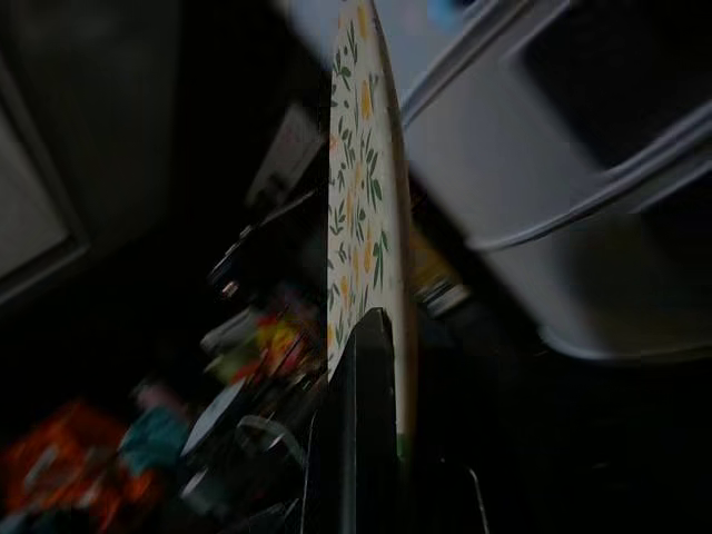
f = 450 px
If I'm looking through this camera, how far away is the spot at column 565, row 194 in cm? The camera is 23.9 cm from the spot at column 565, row 194.
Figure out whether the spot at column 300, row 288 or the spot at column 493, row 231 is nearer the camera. the spot at column 493, row 231
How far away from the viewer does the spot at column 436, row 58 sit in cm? 24.1 cm, roughly.
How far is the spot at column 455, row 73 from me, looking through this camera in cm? It's 24.1 cm away.
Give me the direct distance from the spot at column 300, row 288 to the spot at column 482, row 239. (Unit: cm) 31.4 cm
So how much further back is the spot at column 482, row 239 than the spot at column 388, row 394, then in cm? Close to 23.4 cm.
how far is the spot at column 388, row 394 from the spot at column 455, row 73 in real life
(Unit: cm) 21.6 cm
